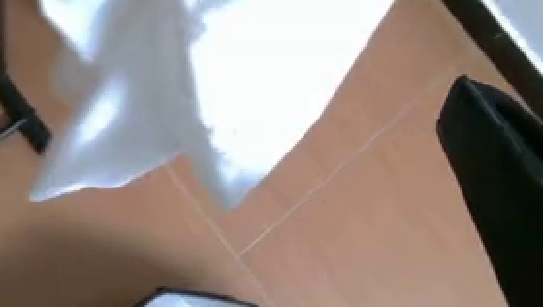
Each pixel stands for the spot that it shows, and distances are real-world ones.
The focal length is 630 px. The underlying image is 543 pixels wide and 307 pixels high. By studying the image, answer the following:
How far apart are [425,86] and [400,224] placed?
0.340m

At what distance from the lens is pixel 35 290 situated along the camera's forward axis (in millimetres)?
1113

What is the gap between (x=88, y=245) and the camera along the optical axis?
3.830ft

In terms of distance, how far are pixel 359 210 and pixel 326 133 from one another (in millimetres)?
179

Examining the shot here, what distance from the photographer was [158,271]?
3.960 ft

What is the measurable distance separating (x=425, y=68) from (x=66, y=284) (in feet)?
3.130

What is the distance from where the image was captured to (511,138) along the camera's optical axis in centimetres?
13.3

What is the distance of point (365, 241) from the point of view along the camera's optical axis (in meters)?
1.390

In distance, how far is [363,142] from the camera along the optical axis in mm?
1450

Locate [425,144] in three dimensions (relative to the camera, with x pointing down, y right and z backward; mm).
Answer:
(-23, 336, -1513)

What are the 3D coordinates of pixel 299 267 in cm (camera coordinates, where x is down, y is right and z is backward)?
(22.6, 5.0, -131.8)

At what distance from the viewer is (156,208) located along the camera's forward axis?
1.234m

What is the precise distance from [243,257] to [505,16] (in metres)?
0.831

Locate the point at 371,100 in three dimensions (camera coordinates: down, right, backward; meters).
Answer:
(-0.123, 0.215, -1.488)

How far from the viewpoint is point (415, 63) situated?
5.123 ft

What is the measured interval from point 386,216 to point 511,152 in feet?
4.322

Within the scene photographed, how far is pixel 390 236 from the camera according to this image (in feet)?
4.654
